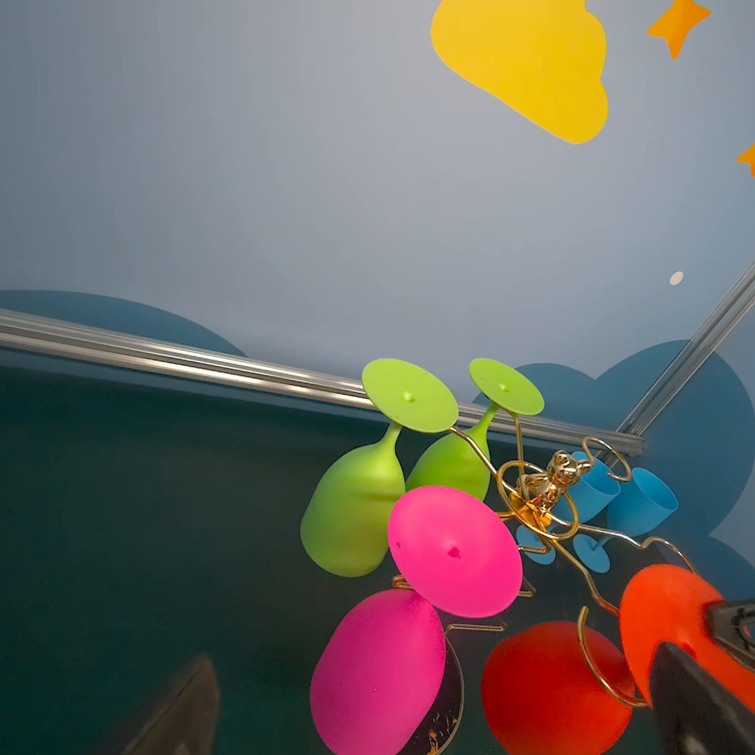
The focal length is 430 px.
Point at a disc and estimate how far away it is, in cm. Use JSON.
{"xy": [449, 540], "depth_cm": 22.8}
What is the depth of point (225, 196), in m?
0.500
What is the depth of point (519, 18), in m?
0.471
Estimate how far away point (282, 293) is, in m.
0.594
